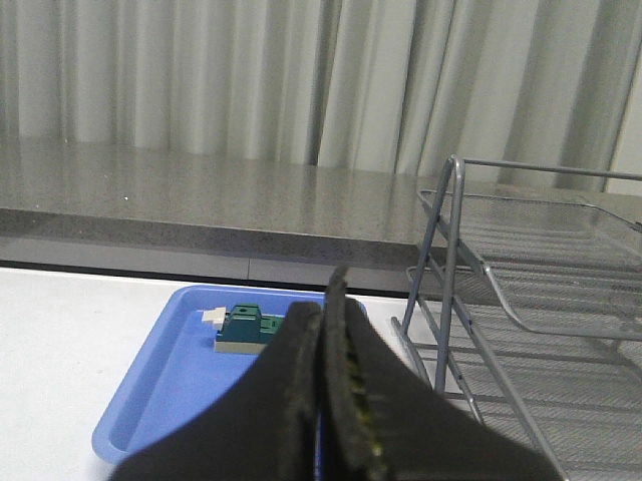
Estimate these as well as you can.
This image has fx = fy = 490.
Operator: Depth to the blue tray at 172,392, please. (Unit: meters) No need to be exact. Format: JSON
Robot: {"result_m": 0.5}
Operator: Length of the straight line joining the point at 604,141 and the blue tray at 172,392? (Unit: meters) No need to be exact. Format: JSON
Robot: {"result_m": 1.3}
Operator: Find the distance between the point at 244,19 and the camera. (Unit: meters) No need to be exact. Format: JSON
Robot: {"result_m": 1.2}
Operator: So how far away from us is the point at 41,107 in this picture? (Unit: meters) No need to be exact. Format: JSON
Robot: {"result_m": 1.3}
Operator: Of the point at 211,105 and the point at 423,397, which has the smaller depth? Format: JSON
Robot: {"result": "point at 423,397"}
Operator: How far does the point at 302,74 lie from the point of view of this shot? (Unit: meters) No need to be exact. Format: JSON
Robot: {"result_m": 1.3}
